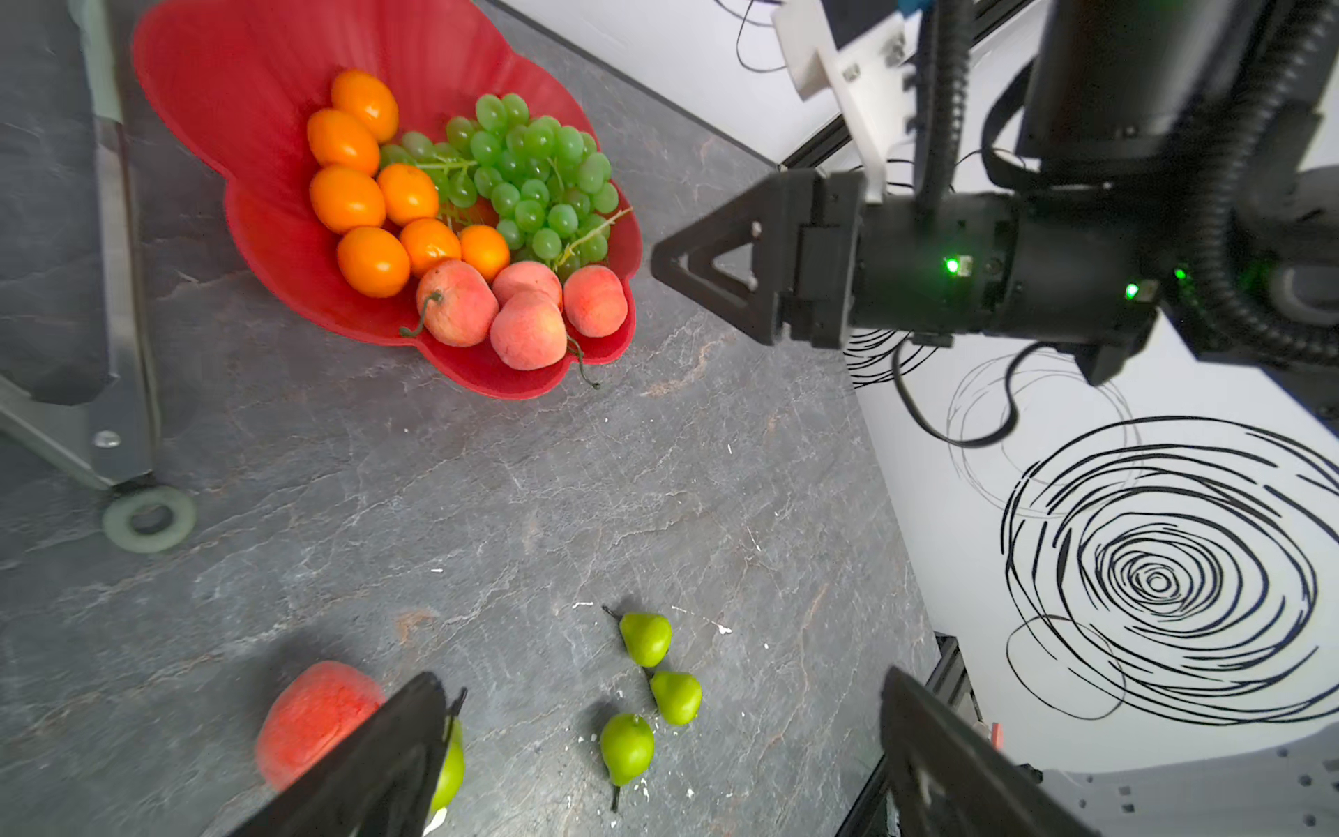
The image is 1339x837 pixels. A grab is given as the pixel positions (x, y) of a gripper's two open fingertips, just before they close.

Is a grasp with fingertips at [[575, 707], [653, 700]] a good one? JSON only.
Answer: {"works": false, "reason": "slips"}

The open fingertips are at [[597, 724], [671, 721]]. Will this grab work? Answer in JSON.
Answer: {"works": false, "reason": "blocked"}

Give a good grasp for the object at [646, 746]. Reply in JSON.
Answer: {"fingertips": [[597, 699], [635, 792]]}

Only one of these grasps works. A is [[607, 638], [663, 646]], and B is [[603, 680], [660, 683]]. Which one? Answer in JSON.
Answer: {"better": "A", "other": "slips"}

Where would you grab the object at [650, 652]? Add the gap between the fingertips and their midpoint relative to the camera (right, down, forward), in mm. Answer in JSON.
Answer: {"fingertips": [[636, 686], [638, 597]], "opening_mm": 50, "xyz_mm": [-18, 133, 310]}

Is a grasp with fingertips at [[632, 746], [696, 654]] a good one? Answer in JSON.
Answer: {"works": false, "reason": "blocked"}

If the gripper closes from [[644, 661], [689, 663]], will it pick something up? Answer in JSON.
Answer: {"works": false, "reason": "slips"}

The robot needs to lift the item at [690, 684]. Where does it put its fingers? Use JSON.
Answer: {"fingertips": [[656, 767], [676, 634]]}

